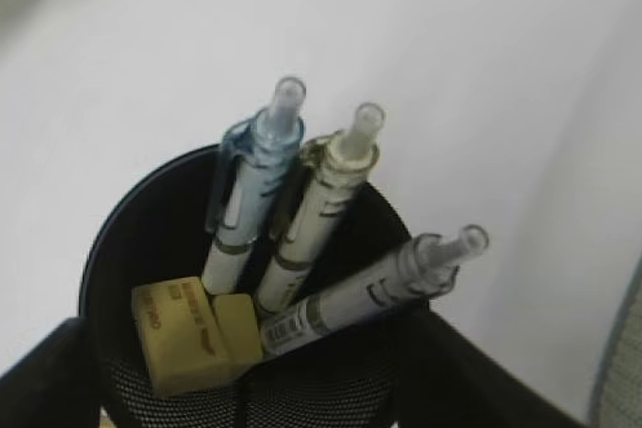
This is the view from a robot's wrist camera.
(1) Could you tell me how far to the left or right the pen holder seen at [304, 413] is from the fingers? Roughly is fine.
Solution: right by 15mm
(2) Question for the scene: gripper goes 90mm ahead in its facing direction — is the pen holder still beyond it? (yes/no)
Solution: no
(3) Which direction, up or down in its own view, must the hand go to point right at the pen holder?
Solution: down
